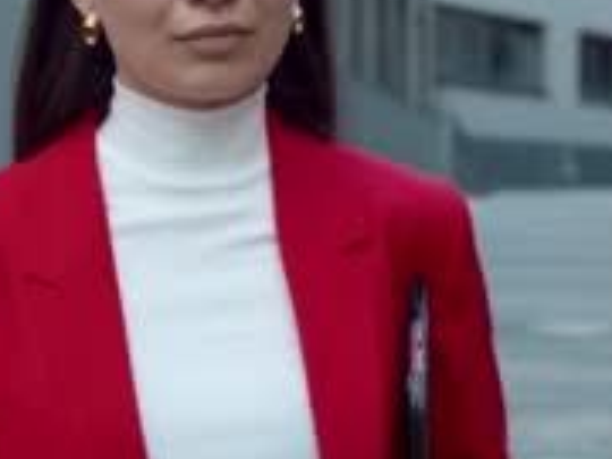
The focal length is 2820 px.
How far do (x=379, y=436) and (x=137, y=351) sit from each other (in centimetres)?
22

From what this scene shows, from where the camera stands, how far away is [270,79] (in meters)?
2.66

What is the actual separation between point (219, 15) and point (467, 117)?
36492 millimetres

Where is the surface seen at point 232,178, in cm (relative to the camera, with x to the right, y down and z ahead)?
(-7, -5, 254)

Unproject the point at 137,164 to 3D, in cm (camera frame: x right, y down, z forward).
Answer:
(-15, -6, 254)

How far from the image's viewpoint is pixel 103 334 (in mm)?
2453

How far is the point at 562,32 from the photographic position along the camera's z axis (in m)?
42.9

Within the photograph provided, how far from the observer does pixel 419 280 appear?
8.44 feet

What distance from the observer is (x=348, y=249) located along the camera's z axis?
2.54 meters

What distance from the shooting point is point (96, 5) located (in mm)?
2533

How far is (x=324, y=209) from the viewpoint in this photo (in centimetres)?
255

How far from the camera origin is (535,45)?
1666 inches

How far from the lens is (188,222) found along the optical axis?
2532 millimetres

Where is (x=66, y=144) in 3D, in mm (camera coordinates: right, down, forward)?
(-219, -78, 2584)
